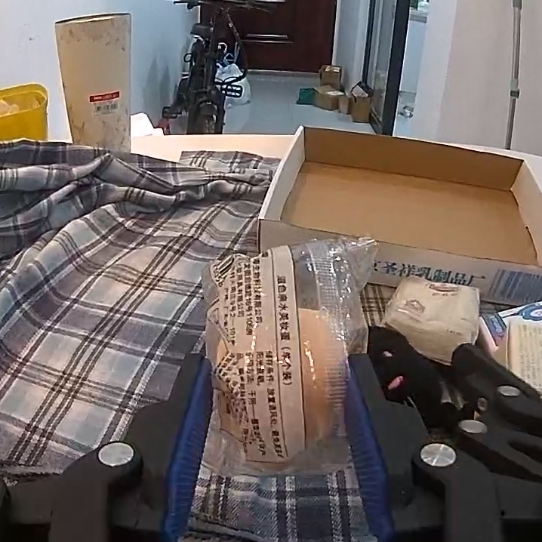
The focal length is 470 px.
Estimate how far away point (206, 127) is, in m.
1.912
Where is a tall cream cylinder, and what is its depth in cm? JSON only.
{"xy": [93, 45], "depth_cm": 40.3}
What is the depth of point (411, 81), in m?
2.719
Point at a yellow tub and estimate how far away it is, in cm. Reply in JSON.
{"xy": [26, 124], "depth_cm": 40.4}
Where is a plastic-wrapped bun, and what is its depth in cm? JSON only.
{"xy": [282, 311], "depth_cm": 11.7}
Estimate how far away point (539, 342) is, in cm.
18.3
